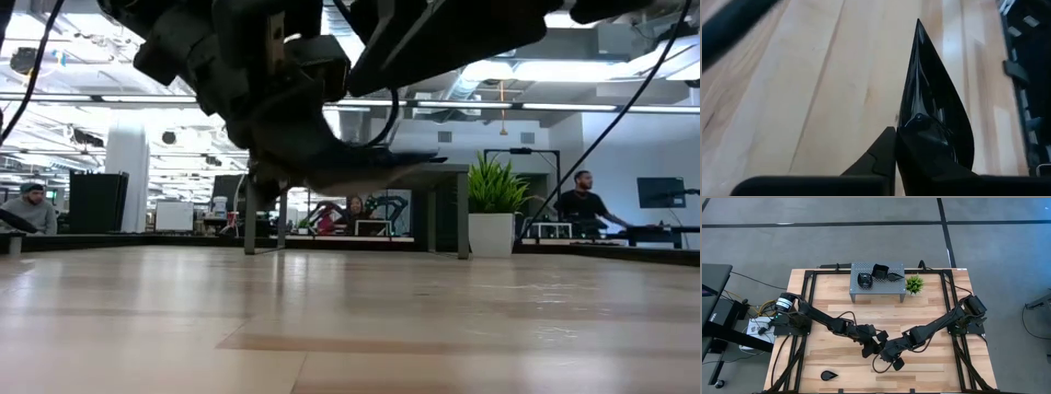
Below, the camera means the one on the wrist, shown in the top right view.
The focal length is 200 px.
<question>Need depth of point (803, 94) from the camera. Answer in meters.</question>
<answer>0.154 m or so.</answer>
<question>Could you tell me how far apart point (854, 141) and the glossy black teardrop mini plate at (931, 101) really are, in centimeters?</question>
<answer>Roughly 7.9 cm.</answer>
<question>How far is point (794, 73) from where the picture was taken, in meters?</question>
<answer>It's roughly 0.157 m from the lens.</answer>
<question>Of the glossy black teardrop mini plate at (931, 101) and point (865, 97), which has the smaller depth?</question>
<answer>Looks like the glossy black teardrop mini plate at (931, 101).</answer>
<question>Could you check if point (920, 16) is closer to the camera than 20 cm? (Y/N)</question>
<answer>N</answer>
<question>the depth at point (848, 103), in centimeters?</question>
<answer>Approximately 16.8 cm.</answer>
